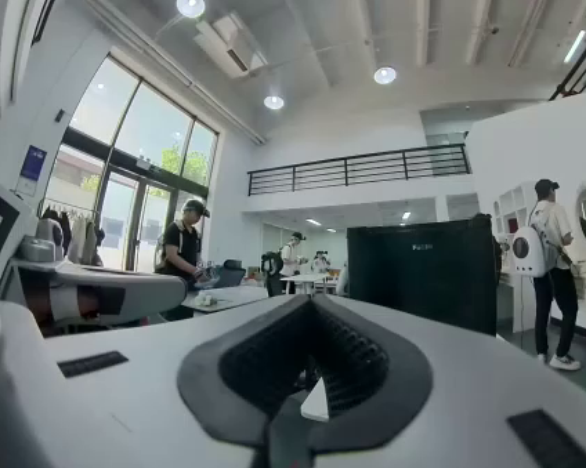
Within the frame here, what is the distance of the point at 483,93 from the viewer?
3.473 meters

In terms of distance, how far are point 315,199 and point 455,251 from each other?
5.092 m

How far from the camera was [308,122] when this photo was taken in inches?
224.89

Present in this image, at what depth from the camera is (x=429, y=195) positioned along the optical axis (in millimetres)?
4179

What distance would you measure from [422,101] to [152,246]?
7.617m

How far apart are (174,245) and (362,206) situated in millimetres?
4411

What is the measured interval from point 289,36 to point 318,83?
176.1cm

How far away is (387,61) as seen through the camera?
4.146m

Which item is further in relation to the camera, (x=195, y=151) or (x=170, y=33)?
(x=195, y=151)

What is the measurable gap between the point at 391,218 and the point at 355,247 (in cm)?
615.9

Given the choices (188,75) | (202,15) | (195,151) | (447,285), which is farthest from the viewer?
(195,151)

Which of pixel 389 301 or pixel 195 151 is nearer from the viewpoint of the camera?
pixel 389 301

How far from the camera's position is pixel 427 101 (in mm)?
4230

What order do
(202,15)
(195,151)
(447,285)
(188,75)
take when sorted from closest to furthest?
1. (447,285)
2. (202,15)
3. (188,75)
4. (195,151)

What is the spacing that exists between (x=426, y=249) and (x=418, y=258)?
35 mm

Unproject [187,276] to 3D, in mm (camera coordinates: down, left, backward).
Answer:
(447, 1046, -2017)

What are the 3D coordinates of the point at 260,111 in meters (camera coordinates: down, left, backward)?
(-4.090, 1.182, -6.237)

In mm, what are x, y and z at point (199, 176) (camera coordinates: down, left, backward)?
(-1478, 2530, -5257)

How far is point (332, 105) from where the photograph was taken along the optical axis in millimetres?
5389

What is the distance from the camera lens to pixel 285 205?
5.862 m

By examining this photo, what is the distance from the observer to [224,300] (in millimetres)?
1850

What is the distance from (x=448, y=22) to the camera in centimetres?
253.4

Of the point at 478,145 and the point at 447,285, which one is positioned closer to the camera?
the point at 447,285
